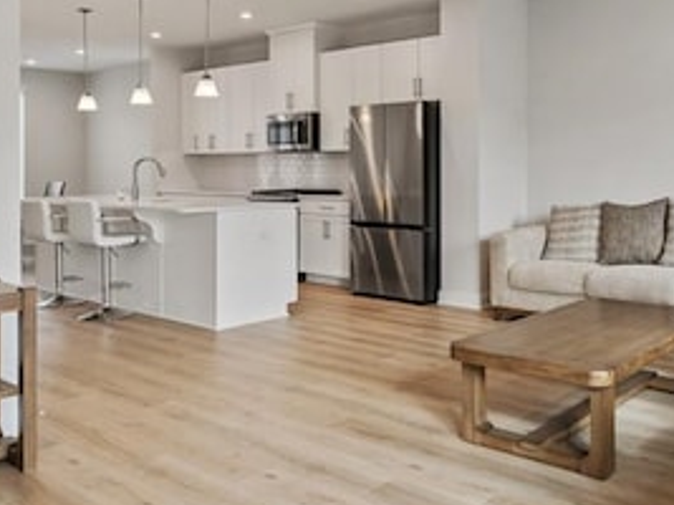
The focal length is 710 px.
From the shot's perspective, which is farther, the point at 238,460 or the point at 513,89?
the point at 513,89

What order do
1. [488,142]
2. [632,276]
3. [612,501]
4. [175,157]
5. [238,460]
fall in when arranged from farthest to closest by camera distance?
[175,157] > [488,142] > [632,276] > [238,460] > [612,501]

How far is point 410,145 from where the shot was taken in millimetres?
5977

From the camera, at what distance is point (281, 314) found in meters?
5.76

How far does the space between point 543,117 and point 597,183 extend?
0.77m

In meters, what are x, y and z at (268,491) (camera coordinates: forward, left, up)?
(2.73, 0.22, -0.84)

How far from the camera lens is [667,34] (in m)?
5.02

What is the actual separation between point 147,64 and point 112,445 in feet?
25.2

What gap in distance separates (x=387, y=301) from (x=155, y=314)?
188 centimetres

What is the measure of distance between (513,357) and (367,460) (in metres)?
0.71

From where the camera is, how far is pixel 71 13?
23.5 feet

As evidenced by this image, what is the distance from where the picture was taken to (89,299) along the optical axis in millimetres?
6451

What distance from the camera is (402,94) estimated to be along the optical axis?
20.7 ft

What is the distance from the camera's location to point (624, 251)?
195 inches

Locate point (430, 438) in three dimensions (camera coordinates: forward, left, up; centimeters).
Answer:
(312, -42, -78)

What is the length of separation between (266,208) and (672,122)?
3.20 m

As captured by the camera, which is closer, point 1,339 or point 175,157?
point 1,339

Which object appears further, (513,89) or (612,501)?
(513,89)

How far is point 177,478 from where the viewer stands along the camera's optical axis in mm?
2897

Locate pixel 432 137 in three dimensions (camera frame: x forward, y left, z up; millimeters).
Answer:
(5913, -834, 983)

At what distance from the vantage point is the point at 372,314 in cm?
578

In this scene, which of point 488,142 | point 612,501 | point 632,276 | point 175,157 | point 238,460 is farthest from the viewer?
point 175,157

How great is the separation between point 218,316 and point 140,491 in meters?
2.54
